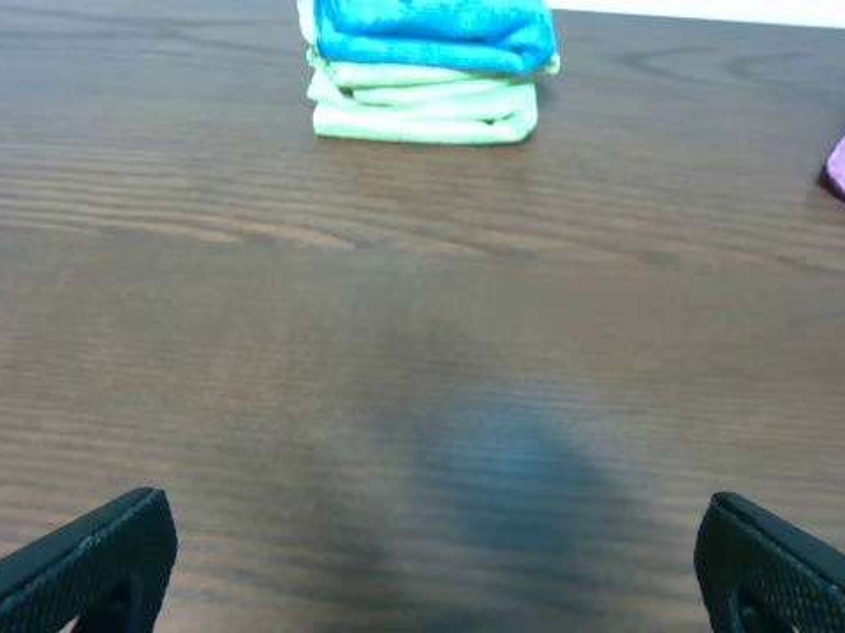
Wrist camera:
What move in the plane at right angles to the fingers makes the tool tip face the cloth at (483, 36) head-on? In meters, please.
right by 0.032 metres, then up by 0.074 metres
How far ahead of the fingertips is the cloth at (483, 36), measured along the gripper's pointing direction? In meters, please.
0.323 metres
